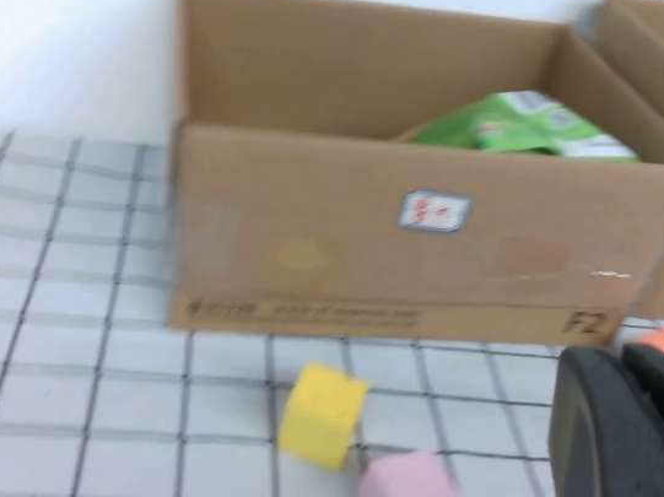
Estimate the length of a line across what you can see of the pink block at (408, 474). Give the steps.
Physical span ≈ 3.9 cm
Opposite edges: (365, 474), (447, 474)
Span in the image = 447 - 365 = 82 px
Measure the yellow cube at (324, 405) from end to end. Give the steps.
Physical span ≈ 4.7 cm
Opposite edges: (306, 458), (337, 370)
Span in the image = √((337 - 306)² + (458 - 370)²) = 93 px
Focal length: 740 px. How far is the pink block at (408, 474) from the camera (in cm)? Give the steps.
Distance = focal length × physical span / span in the image = 740 × 3.9 / 82 = 35.2 cm
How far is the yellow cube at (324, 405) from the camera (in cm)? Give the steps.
Distance = focal length × physical span / span in the image = 740 × 4.7 / 93 = 37.4 cm
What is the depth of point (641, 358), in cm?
10.5
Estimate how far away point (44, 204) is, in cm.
51.4
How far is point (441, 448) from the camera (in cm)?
40.9
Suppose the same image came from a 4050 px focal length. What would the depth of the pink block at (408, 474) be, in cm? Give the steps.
Distance = focal length × physical span / span in the image = 4050 × 3.9 / 82 = 192.6 cm
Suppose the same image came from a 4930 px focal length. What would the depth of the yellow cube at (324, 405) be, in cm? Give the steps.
Distance = focal length × physical span / span in the image = 4930 × 4.7 / 93 = 249.2 cm
